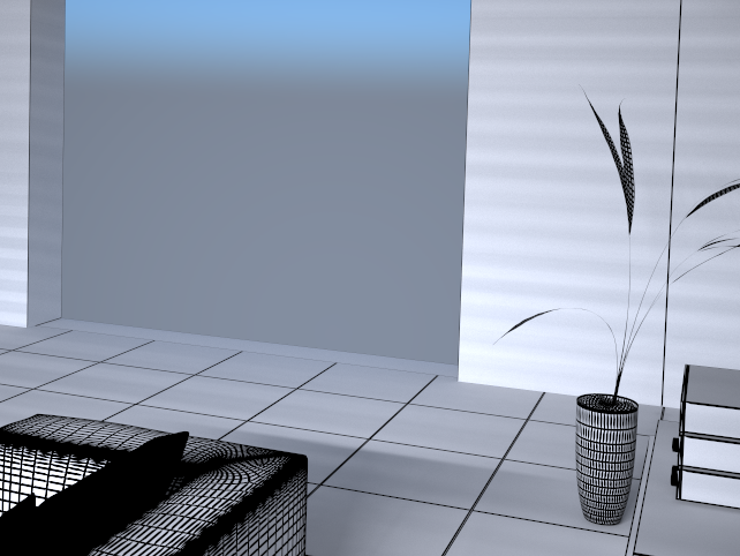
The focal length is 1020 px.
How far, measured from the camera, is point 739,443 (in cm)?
276

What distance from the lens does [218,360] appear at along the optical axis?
5.93 meters

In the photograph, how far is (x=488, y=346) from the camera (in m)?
5.59

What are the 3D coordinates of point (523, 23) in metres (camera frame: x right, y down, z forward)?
(0.81, -1.34, 5.27)

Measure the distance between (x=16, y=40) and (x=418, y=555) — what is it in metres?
4.39

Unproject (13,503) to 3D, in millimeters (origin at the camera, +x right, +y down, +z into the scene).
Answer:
(-990, 621, 2871)

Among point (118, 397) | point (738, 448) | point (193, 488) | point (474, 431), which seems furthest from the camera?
point (118, 397)

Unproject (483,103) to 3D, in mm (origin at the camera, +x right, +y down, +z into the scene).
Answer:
(609, -935, 5398)

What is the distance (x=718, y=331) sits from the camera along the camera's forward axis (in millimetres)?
5203

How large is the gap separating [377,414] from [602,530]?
4.88ft

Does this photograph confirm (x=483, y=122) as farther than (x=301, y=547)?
Yes

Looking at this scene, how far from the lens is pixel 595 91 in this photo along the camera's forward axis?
520cm

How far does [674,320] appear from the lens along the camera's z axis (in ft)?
17.3

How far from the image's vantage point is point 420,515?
385cm

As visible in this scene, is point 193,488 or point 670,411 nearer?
point 193,488

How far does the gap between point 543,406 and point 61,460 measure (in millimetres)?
3009

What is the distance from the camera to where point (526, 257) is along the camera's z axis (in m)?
5.45

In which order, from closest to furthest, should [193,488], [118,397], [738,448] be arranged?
1. [193,488]
2. [738,448]
3. [118,397]

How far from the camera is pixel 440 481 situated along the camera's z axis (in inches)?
165

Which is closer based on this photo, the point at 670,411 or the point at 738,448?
the point at 738,448

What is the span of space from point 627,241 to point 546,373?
0.82 m

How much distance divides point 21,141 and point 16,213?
1.54 ft

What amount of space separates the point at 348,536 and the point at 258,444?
1.00 meters
